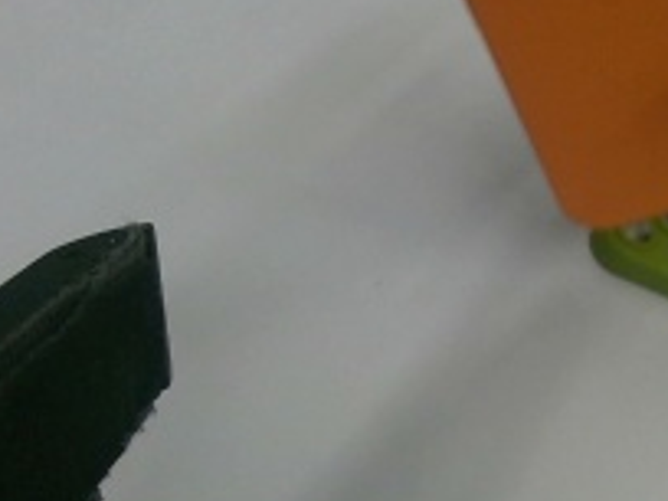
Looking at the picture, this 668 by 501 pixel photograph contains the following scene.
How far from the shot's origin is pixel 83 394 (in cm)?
7.5

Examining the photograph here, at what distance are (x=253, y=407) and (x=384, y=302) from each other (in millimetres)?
55

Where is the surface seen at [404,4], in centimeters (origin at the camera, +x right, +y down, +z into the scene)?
(3.4, -11.9, 33.6)

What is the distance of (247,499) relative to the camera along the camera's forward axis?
0.696 ft

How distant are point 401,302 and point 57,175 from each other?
5.30 inches

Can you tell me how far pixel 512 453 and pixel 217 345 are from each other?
99 mm

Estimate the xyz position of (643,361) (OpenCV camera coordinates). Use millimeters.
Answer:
(106, 39, 234)

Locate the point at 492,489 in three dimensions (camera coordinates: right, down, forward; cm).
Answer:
(4.8, 7.1, 21.2)

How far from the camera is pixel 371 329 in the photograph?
0.792 feet

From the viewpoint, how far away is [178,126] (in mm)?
290

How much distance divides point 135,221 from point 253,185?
1.70 inches

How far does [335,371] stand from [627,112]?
12.0 cm

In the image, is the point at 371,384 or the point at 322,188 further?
the point at 322,188

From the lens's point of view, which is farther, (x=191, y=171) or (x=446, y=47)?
(x=446, y=47)

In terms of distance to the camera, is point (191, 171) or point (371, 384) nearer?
point (371, 384)

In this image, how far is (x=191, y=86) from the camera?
0.990ft

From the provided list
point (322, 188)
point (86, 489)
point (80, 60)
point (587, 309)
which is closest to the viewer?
point (86, 489)

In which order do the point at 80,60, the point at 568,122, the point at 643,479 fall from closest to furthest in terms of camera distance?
the point at 568,122 → the point at 643,479 → the point at 80,60

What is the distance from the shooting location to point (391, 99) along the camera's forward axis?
0.985 ft

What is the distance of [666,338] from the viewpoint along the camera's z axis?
0.24 m

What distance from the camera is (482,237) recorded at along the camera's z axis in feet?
0.86

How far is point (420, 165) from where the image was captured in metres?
0.28

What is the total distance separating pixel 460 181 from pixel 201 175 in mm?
99
